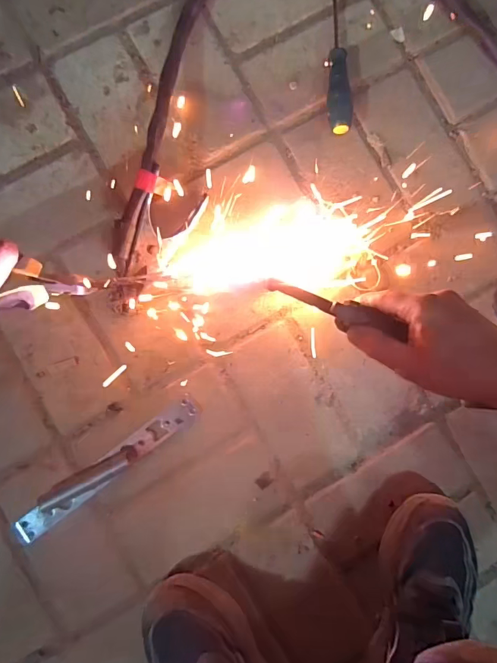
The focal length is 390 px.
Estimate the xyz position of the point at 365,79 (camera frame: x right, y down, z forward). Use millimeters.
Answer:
(145, -312, 461)

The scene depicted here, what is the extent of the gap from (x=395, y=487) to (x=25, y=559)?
44.1 cm

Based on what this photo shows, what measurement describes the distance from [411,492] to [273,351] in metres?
0.240

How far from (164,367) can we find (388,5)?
1.725 ft

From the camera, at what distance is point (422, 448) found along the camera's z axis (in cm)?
47.7

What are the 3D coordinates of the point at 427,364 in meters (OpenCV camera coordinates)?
(0.136, 0.024, 0.290)

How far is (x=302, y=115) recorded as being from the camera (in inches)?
18.16

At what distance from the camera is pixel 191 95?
45.1 cm

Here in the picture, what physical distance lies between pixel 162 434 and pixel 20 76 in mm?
449

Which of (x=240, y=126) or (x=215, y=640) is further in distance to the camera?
(x=240, y=126)

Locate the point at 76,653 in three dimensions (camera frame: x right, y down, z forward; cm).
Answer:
(-19.8, 37.0, 46.8)

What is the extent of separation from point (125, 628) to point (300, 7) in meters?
0.772

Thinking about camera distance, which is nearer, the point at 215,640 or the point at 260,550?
the point at 215,640

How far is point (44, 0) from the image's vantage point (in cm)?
44.8

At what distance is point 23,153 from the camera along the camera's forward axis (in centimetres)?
44.9

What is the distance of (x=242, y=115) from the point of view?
1.497 feet

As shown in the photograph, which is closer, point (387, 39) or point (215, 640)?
point (215, 640)

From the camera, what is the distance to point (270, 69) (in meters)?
0.456

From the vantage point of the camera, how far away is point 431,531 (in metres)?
0.428

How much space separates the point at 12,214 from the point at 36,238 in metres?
0.037

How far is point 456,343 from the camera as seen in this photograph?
0.282m
